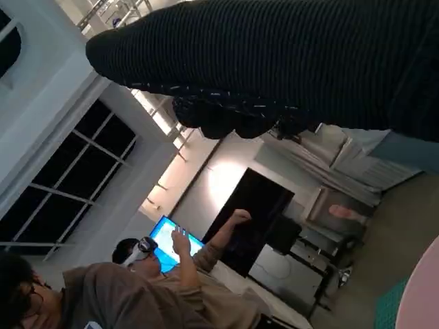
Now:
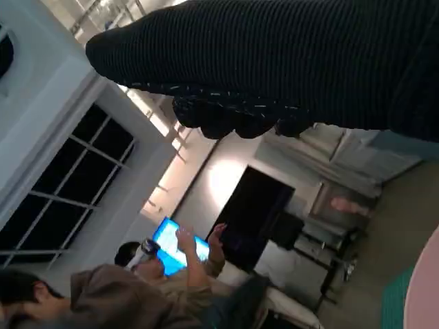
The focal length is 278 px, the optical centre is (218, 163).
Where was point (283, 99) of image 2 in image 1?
on the gripper
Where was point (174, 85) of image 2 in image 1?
on the gripper
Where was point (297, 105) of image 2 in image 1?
on the gripper
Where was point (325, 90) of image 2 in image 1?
on the gripper
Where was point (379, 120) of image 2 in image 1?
on the gripper
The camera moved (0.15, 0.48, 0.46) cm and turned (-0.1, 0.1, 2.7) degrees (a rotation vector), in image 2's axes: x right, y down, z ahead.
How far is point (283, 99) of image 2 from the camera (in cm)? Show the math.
In image 1: it moves with the camera, so can't triangulate
Estimated depth ≈ 6.6 cm
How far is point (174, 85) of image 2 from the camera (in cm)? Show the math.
In image 1: it moves with the camera, so can't triangulate
Estimated depth ≈ 7.7 cm
